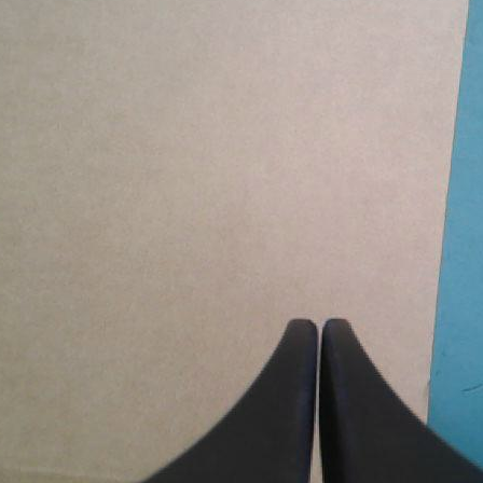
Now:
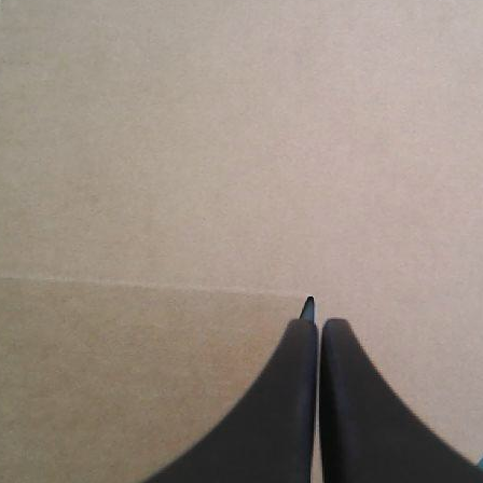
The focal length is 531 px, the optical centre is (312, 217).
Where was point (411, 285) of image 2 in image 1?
hidden
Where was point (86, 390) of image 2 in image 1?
out of view
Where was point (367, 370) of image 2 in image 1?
on the gripper
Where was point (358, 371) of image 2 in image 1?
on the gripper
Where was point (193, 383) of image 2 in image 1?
out of view
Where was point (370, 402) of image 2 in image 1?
on the gripper
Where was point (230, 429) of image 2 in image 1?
on the gripper
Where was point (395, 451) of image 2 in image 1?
on the gripper
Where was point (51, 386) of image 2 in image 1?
out of view
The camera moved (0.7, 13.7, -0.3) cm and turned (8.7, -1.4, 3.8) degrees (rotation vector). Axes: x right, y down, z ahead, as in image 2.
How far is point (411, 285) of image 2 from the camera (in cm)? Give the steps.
In image 1: hidden, so can't triangulate
Depth ≈ 25.3 cm
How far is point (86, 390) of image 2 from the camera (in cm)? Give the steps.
In image 1: out of view, so can't triangulate
Depth ≈ 22.6 cm
